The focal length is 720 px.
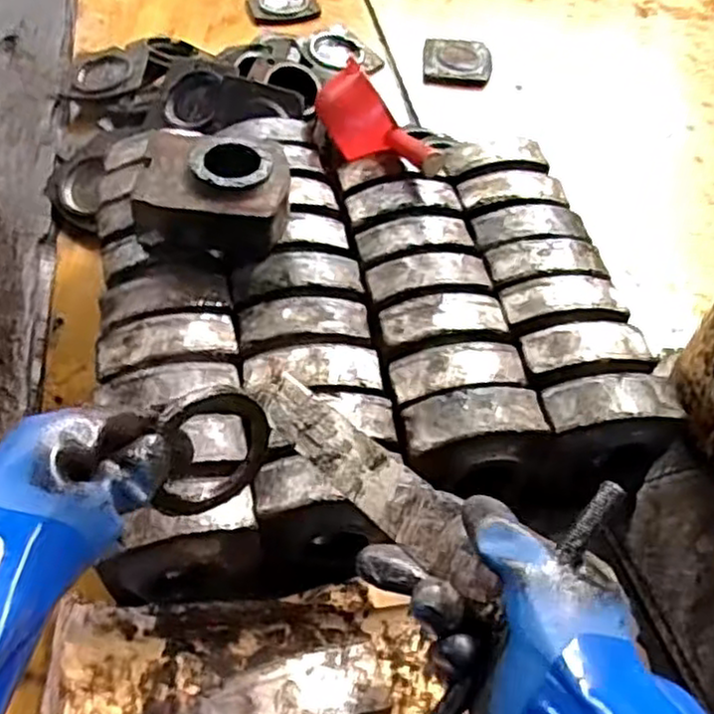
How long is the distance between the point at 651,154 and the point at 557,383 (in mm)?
706

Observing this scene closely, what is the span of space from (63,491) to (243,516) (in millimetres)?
357

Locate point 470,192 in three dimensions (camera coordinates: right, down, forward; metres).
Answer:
(0.157, -0.228, 0.994)

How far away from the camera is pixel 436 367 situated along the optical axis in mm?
819

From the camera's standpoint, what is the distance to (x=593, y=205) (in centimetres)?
124.9

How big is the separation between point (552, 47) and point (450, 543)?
1.354 metres

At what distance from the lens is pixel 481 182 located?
0.999 m

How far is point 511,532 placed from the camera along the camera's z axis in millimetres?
336

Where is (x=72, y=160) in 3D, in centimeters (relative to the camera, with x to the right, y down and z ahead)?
(-46.7, -32.2, 117.9)

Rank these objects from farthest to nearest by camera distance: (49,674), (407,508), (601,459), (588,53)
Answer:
(588,53)
(601,459)
(49,674)
(407,508)

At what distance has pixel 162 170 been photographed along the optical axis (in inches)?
34.02

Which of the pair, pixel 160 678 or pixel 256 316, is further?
pixel 256 316

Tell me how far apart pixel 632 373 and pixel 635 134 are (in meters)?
0.711

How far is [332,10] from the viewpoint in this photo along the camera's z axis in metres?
1.533

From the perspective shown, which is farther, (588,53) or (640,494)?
(588,53)

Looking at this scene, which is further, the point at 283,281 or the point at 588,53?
the point at 588,53

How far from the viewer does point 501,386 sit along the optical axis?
2.653ft

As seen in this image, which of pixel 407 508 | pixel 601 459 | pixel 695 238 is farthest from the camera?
pixel 695 238

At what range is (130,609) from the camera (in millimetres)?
739

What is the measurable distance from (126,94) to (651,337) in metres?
0.977

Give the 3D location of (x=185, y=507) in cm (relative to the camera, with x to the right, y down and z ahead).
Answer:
(-11.0, 9.6, 46.0)

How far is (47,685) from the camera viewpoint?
737mm

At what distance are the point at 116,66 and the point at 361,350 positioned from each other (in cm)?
81.7
